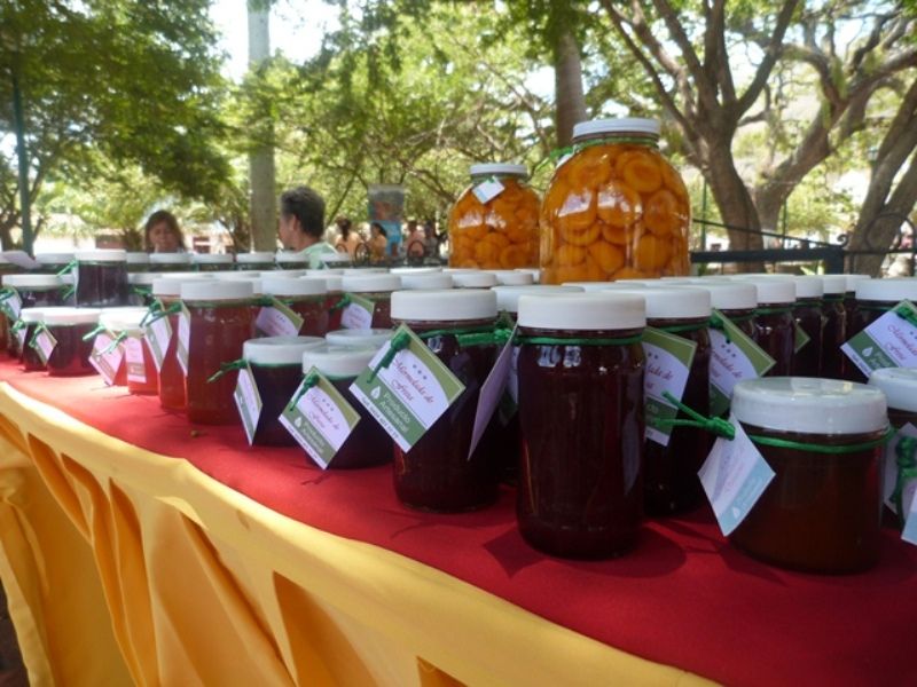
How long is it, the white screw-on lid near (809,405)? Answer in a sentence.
Tip to tip, the white screw-on lid near (809,405) measures about 81 millimeters.

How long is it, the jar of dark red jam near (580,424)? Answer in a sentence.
Tip to tip, the jar of dark red jam near (580,424) measures about 148 millimeters.

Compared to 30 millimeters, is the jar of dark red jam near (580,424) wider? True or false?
true

